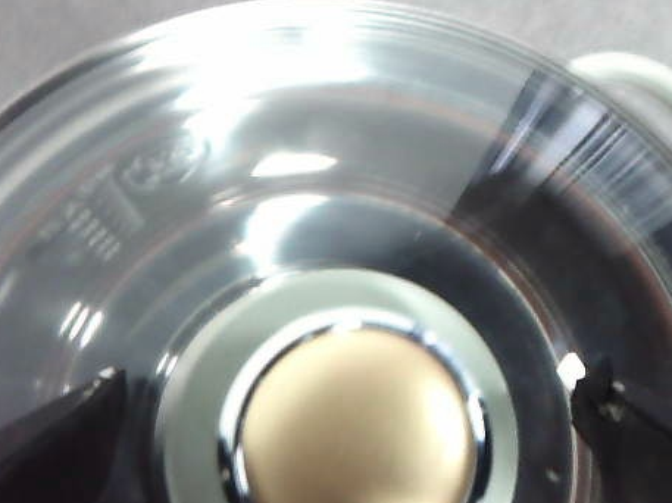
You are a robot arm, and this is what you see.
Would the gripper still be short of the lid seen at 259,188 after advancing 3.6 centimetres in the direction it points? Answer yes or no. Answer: Yes.
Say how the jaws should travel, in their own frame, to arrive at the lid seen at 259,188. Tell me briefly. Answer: You'd move 2.8 centimetres left, 2.1 centimetres up and 7.6 centimetres forward.
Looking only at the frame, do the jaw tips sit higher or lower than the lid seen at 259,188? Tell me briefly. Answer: The jaw tips are lower in the frame.
